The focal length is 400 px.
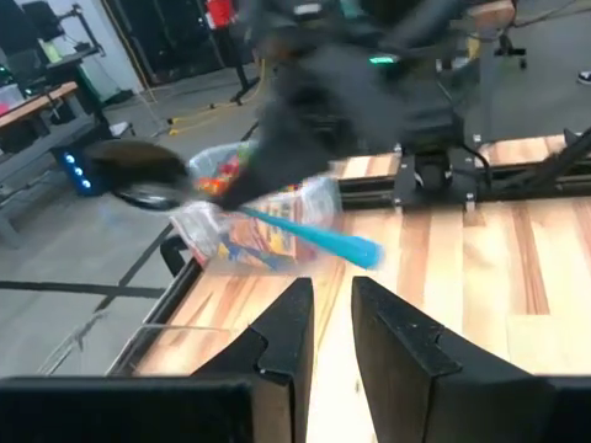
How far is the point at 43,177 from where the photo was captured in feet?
11.301

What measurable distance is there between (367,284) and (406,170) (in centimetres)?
61.9

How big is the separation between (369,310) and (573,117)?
272.9 centimetres

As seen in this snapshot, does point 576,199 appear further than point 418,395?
Yes

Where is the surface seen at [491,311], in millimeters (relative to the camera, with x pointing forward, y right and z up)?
(442, 220, -102)

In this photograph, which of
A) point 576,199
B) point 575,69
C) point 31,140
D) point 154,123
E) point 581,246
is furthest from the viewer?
point 154,123

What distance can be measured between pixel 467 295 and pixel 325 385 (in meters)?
0.198

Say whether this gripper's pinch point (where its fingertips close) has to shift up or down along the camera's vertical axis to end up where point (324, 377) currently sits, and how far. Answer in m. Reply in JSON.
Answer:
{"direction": "down", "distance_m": 0.152}

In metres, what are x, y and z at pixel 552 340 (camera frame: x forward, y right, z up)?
(0.393, 0.258, -0.119)

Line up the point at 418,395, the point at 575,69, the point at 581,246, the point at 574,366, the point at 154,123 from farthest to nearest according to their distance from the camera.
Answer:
the point at 154,123 → the point at 575,69 → the point at 581,246 → the point at 574,366 → the point at 418,395

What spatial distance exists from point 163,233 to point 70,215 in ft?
3.885

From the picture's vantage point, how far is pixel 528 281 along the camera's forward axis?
1.507 feet

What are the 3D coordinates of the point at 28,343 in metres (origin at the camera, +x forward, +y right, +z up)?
(2.056, -1.379, -0.634)

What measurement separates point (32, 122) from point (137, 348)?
3.475 meters

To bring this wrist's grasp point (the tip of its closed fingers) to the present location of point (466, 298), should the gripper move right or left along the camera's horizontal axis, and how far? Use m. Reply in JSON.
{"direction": "right", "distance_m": 0.190}

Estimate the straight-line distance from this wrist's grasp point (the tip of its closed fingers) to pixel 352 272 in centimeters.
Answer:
46.1

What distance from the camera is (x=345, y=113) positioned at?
0.607 feet

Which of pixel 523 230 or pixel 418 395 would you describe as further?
pixel 523 230

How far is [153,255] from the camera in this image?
2.425 metres

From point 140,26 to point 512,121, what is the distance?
4168 mm

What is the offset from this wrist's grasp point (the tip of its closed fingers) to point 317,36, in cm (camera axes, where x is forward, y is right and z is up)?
(11.9, 0.1, 12.6)

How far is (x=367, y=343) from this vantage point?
8.9 cm

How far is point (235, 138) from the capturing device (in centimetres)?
359.8

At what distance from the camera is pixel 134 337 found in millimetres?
548

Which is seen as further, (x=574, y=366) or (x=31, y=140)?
(x=31, y=140)

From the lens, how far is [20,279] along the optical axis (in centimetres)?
263.6

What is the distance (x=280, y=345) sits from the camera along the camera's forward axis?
2.65 inches
